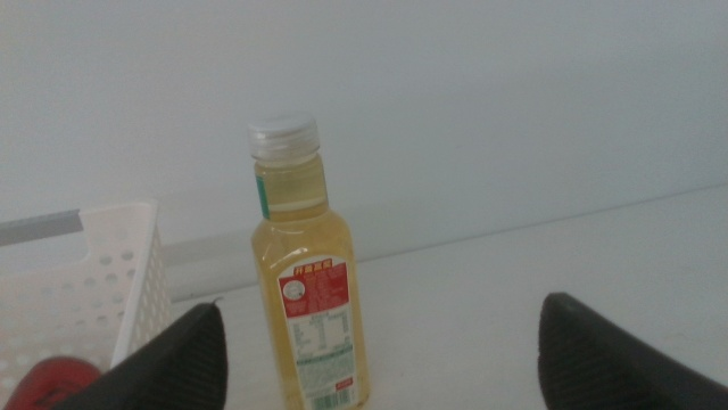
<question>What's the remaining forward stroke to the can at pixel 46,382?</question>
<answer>15.7cm</answer>
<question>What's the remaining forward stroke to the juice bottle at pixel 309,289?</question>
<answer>16.5cm</answer>
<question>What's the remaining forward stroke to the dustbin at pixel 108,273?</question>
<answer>24.0cm</answer>
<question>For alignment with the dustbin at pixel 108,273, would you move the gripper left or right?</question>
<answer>Left</answer>
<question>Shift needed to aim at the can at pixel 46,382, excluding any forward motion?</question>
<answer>20.0cm to the left, 14.7cm down</answer>
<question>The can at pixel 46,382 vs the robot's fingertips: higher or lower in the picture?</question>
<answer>Lower</answer>
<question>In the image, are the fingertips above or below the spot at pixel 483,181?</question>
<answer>Below</answer>
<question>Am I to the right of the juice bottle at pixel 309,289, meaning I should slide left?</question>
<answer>Yep</answer>
